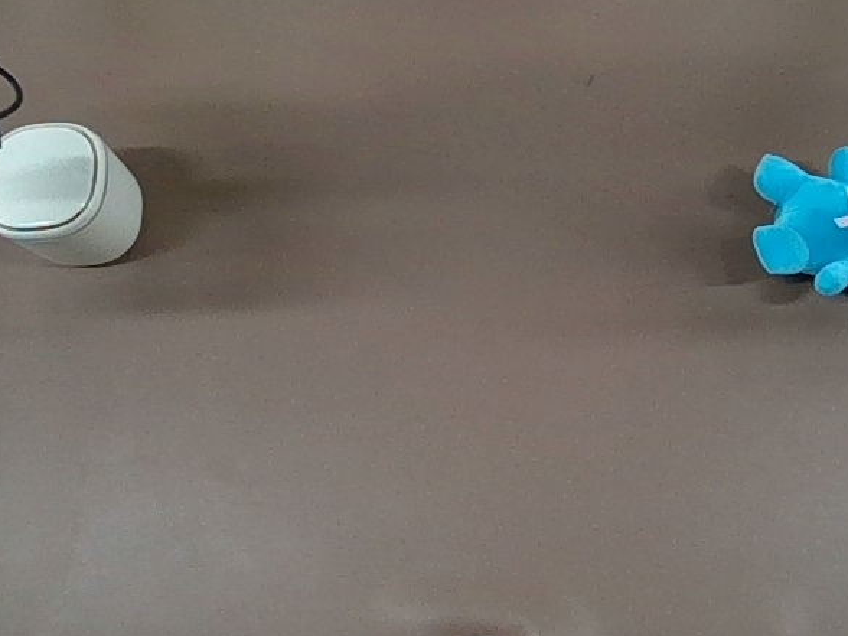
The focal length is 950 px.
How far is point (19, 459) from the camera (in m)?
1.046
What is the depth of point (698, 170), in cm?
115.2
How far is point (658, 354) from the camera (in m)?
1.067
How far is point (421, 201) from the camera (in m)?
1.141
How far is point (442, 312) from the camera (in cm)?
109.5
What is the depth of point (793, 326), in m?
1.080
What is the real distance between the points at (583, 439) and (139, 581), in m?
0.493
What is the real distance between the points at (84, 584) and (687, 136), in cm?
84.3
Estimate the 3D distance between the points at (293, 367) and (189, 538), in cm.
20.9
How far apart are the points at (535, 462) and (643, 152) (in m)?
0.391
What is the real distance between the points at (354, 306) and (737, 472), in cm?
46.1
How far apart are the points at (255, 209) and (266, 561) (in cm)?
39.8
